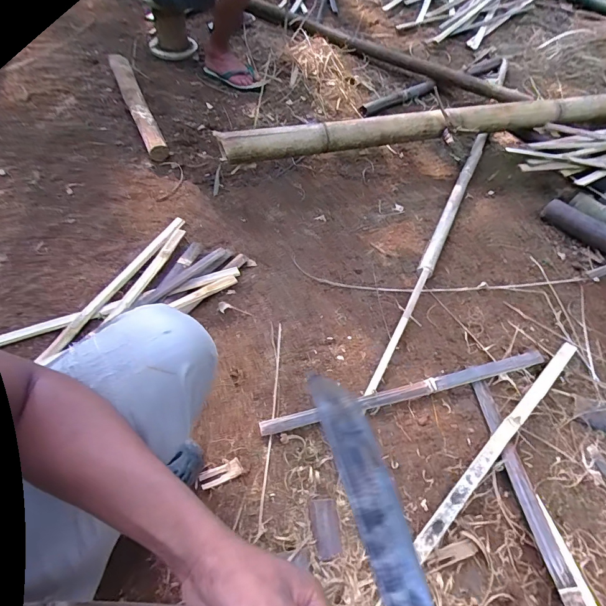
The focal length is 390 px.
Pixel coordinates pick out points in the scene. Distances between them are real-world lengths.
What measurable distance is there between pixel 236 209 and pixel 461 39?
1.574m

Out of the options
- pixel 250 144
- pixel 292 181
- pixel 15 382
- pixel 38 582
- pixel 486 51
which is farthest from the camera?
pixel 486 51

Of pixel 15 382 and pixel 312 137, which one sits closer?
pixel 15 382

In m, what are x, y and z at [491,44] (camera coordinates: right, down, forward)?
(0.918, -1.257, 1.902)

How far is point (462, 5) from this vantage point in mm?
2117

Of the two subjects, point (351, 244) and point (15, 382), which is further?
point (351, 244)

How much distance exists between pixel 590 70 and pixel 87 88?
7.031ft

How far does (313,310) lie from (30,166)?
965mm

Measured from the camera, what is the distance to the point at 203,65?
157.3cm

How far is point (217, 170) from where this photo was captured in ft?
3.848

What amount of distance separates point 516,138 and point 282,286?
1130 millimetres

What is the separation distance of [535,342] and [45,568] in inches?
38.44

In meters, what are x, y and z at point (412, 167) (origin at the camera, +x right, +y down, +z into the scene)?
(0.379, -0.470, 1.360)

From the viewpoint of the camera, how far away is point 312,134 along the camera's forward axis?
1.130 metres

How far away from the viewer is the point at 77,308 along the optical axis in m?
0.877

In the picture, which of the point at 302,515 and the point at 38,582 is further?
the point at 302,515

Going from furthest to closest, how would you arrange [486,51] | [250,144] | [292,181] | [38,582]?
[486,51] → [292,181] → [250,144] → [38,582]

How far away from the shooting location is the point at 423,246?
1110 mm

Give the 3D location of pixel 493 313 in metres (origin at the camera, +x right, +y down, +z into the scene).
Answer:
(0.474, 0.026, 0.975)

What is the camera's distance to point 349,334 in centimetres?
92.7

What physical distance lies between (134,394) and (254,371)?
1.504ft

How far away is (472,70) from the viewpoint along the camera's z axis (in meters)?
1.659

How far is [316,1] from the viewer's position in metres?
2.082
